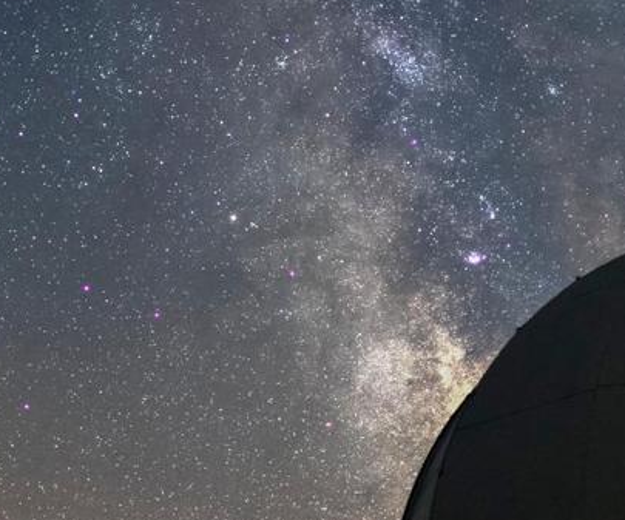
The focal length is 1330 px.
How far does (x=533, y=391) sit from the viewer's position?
961 centimetres

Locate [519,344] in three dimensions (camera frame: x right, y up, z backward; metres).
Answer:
(1.65, -0.68, -10.52)

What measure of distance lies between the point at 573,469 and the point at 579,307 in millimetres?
1752

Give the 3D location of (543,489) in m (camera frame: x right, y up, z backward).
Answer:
(1.55, -1.53, -8.90)

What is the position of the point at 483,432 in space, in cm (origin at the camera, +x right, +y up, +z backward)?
(126, -126, -977)

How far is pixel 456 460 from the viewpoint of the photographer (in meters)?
9.86

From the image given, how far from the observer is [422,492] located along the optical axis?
34.6 feet

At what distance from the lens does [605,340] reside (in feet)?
30.9

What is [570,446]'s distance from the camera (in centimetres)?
891

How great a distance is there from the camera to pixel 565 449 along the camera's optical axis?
893cm

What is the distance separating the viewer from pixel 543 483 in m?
8.92

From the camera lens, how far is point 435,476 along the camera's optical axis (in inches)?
400

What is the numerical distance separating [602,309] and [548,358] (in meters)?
0.55

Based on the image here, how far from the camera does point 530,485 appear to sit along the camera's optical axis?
9.02m
